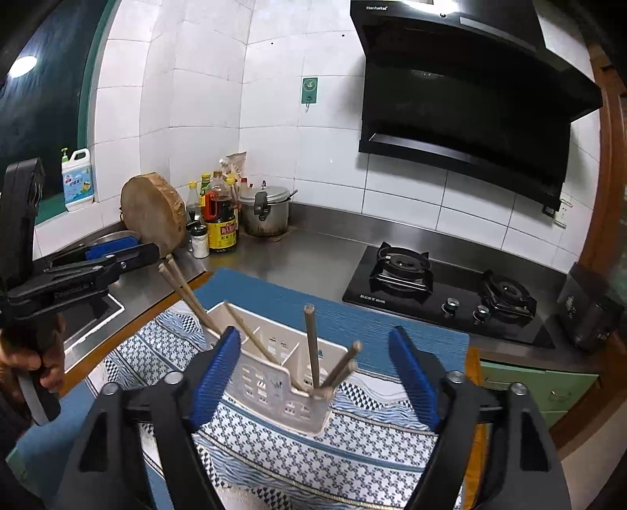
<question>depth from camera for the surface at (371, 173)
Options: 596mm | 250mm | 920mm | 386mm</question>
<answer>920mm</answer>
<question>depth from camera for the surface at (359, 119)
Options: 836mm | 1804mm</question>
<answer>836mm</answer>
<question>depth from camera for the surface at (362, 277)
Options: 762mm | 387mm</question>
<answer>762mm</answer>
